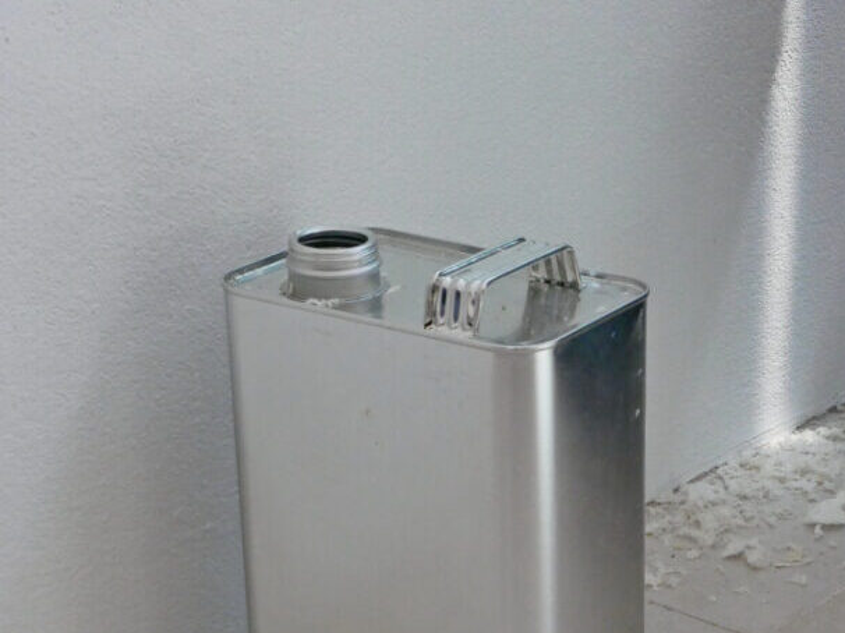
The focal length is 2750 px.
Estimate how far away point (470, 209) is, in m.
1.742
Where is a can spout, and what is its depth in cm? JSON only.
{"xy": [333, 265], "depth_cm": 151.3}
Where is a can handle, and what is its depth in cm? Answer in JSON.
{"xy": [490, 269], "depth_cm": 149.2}
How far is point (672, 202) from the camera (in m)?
1.910
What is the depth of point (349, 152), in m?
1.646
